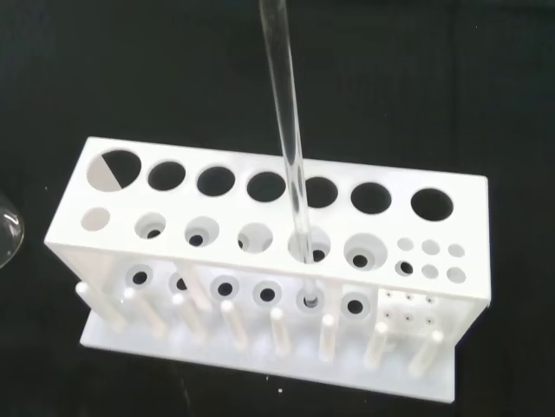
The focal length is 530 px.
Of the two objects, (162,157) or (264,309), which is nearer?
(162,157)

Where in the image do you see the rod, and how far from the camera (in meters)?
(287,140), 0.209 meters

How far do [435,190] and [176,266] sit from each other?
0.144m

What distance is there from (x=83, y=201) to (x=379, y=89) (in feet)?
0.842

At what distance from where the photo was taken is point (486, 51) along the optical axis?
1.481 ft

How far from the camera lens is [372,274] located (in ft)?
0.846

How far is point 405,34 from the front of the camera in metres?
0.467

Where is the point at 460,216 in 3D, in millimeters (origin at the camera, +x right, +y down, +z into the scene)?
(92, 4, 271)

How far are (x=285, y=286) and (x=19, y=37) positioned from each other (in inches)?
13.74

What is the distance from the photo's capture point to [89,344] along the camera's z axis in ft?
1.103

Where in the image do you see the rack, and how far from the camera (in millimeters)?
[260,261], 265 millimeters

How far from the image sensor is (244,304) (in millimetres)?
342

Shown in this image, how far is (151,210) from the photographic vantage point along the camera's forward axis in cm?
28.5

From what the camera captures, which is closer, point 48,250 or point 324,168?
point 324,168

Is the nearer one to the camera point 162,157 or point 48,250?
point 162,157

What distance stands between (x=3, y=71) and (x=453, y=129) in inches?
15.15

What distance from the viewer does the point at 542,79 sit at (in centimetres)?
43.3

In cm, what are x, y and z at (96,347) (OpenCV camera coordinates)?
(-11.6, 8.8, 33.8)

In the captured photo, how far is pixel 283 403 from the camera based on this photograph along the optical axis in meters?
0.316
